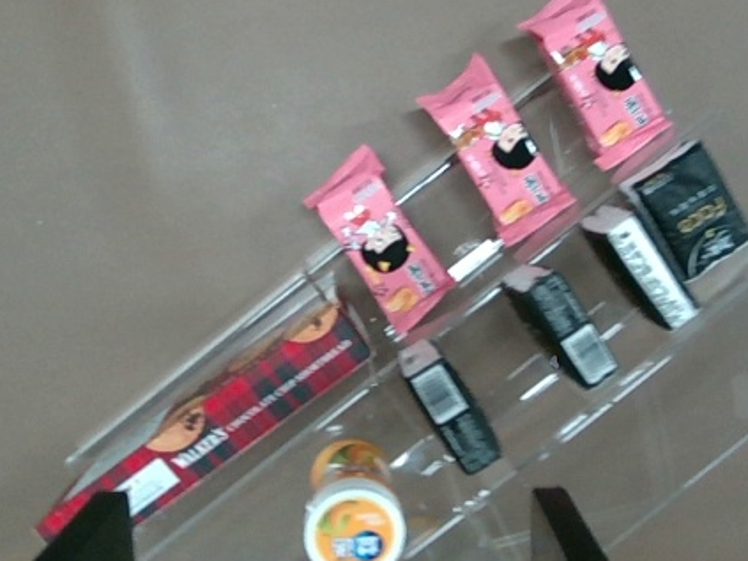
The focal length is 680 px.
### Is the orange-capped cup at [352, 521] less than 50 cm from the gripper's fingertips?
yep

